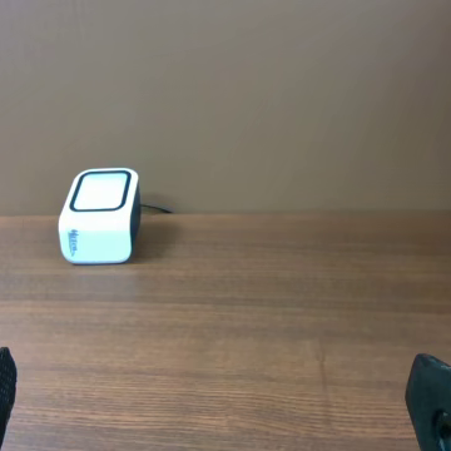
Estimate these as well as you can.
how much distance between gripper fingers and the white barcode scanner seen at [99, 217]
approximately 42.4 cm
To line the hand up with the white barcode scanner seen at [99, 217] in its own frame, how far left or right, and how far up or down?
left 13.9 cm, down 12.6 cm
